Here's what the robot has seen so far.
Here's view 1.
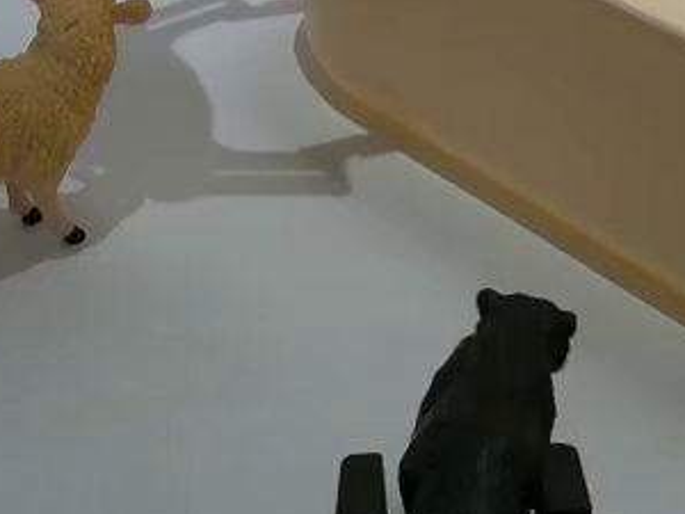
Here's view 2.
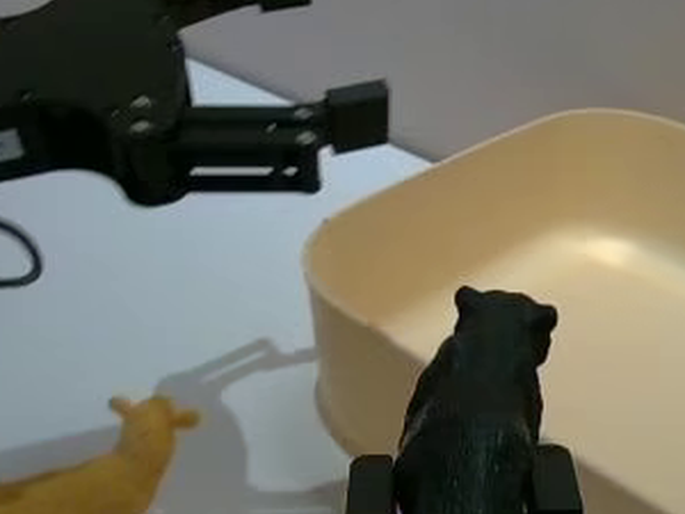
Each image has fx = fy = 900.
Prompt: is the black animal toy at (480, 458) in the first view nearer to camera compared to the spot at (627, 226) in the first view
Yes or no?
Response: yes

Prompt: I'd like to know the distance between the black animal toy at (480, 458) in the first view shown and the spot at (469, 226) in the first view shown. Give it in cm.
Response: about 12.0 cm

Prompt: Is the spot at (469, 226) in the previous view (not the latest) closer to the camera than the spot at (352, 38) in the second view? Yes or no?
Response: yes

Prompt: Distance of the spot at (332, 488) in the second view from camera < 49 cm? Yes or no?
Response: yes

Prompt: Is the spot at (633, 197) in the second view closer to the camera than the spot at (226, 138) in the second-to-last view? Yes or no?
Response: no

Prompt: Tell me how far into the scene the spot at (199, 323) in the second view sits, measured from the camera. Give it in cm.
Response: about 46.5 cm

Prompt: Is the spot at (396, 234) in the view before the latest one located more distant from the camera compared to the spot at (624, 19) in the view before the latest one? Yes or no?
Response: yes

